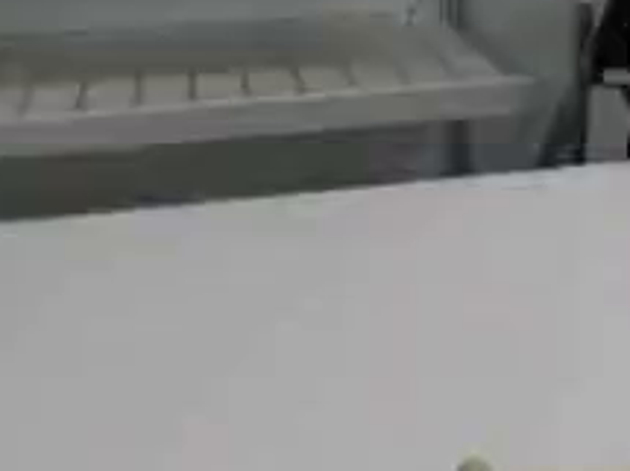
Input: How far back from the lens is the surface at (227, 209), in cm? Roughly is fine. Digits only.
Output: 57
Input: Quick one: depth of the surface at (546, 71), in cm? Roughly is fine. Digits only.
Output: 101
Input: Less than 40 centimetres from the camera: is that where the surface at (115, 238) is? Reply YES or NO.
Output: NO
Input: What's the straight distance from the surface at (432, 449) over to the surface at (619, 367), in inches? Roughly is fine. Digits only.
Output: 4
